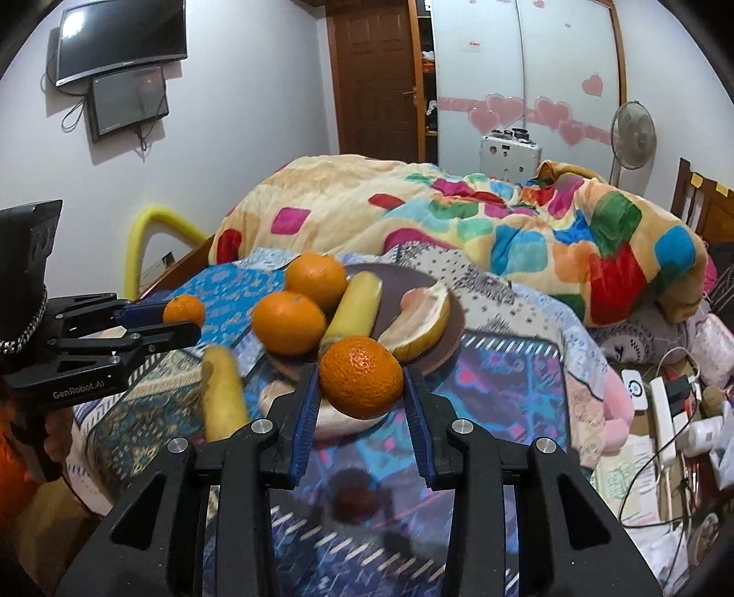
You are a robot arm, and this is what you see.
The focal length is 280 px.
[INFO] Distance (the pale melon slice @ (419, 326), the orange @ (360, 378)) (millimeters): 140
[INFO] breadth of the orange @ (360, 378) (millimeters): 35
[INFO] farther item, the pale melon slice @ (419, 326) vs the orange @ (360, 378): pale melon slice
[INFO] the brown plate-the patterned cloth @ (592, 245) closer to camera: brown plate
